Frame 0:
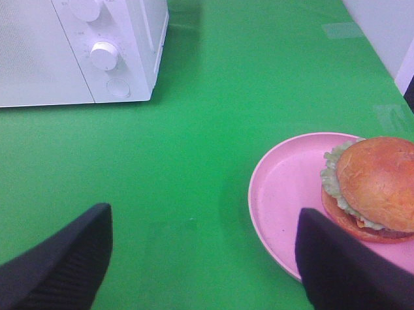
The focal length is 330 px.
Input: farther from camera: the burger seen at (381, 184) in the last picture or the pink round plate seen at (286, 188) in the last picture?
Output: pink round plate
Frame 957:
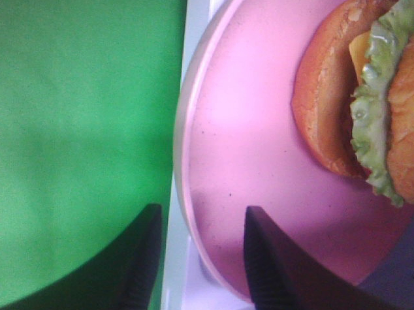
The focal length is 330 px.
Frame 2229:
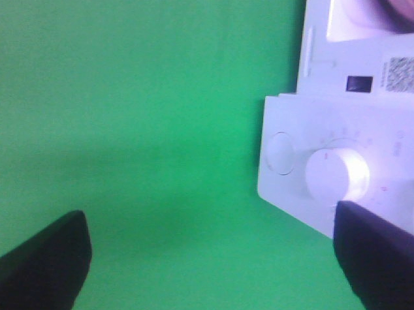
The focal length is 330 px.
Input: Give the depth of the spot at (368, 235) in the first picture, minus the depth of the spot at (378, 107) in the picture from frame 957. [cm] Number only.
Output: 18.1
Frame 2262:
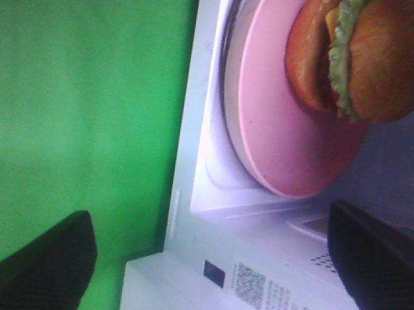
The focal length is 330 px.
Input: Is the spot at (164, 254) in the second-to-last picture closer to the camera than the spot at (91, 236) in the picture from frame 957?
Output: No
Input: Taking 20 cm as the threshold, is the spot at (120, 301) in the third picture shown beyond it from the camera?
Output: Yes
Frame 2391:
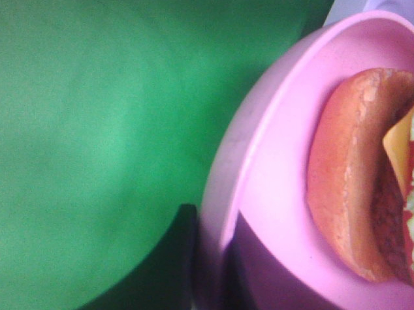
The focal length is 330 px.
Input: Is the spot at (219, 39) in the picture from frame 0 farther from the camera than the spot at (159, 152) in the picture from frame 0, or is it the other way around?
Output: spot at (219, 39) in the picture from frame 0
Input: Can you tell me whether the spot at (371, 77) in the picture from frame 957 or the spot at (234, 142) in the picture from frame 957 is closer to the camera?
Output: spot at (371, 77) in the picture from frame 957
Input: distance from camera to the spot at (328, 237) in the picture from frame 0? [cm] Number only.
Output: 10.1
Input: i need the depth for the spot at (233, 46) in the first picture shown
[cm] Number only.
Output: 62.8
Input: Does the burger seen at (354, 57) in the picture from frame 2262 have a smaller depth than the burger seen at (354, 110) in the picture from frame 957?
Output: No
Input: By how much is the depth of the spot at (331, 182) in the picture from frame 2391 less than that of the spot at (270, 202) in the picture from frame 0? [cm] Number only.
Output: 25.3
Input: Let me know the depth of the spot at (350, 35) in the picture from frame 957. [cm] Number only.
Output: 17.5
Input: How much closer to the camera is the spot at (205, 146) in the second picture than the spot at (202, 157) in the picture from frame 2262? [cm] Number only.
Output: 8.1
